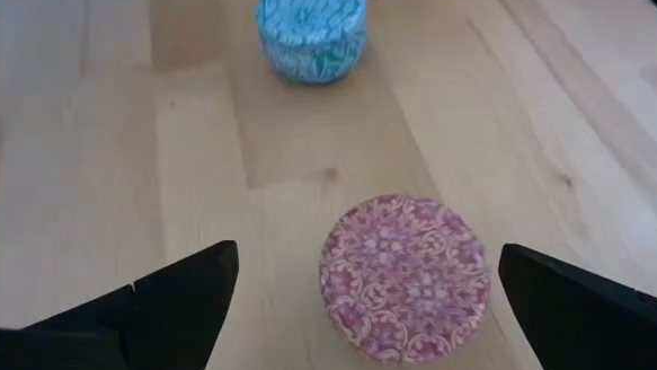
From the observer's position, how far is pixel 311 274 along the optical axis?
0.173m

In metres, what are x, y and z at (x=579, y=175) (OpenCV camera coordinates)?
(0.130, -0.005, 0.186)

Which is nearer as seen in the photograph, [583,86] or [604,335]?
[604,335]

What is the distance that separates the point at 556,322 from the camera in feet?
0.267

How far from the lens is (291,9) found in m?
0.201

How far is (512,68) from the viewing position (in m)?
0.222

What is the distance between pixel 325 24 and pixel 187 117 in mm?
99

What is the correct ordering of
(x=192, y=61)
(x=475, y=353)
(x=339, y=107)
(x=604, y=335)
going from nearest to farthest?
(x=604, y=335) < (x=475, y=353) < (x=339, y=107) < (x=192, y=61)

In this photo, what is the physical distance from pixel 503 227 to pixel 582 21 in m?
0.162

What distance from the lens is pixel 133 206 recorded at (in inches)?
7.76

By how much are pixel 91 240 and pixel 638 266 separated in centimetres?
26.7

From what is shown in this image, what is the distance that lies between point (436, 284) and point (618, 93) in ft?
0.578

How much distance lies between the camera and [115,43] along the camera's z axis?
259 millimetres

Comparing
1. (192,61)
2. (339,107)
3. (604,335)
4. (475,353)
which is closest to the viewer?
(604,335)

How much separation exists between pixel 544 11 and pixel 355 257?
8.83 inches

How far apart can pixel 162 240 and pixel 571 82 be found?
0.247 m

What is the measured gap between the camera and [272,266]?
0.578 feet

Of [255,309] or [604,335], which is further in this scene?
[255,309]

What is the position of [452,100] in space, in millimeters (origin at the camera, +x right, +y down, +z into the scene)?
(73, -49, 214)

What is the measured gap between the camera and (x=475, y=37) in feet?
0.775

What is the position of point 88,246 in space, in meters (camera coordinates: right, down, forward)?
(-0.124, 0.032, 0.188)

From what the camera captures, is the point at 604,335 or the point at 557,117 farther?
the point at 557,117

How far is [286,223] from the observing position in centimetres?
18.6
